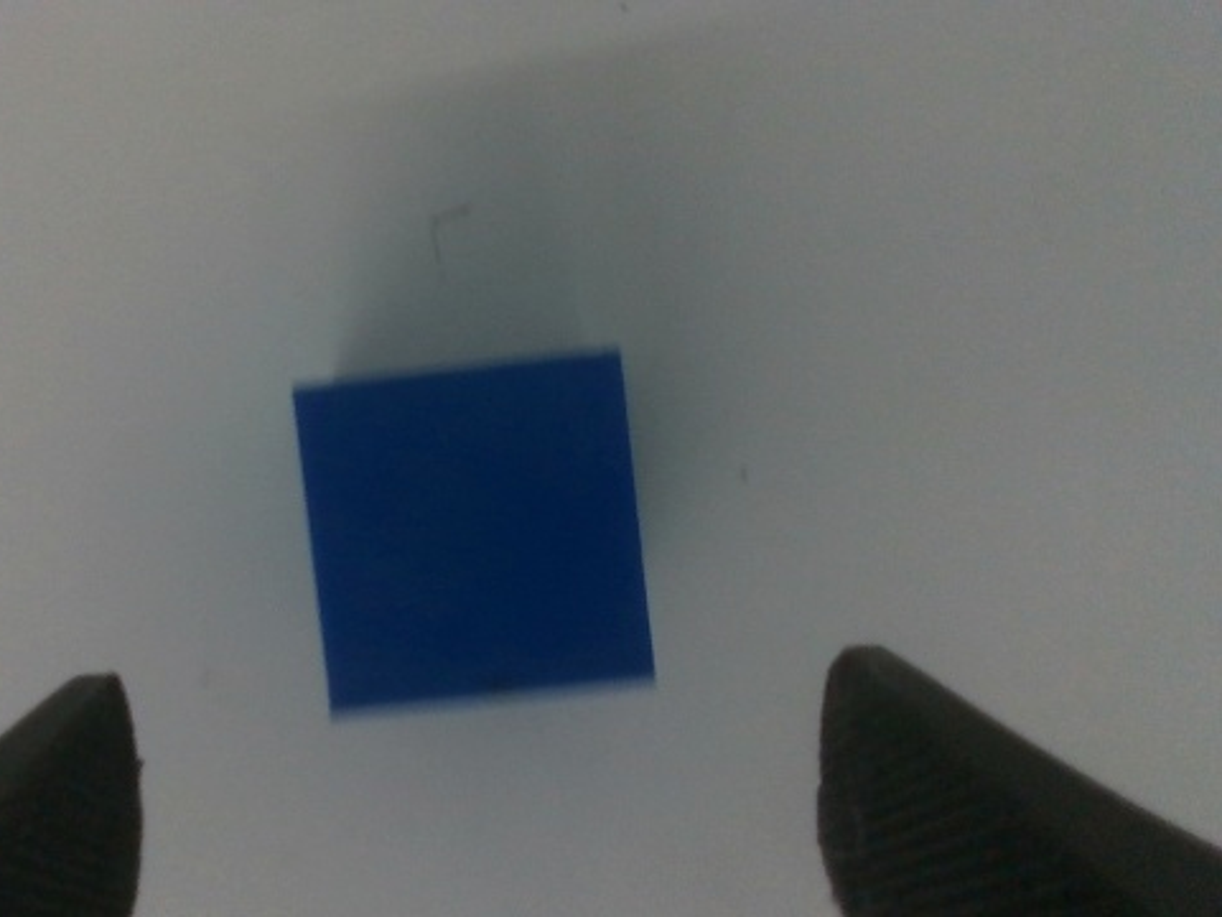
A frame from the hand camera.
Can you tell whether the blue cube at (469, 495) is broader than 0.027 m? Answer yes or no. Yes.
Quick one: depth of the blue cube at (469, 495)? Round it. 0.18 m.
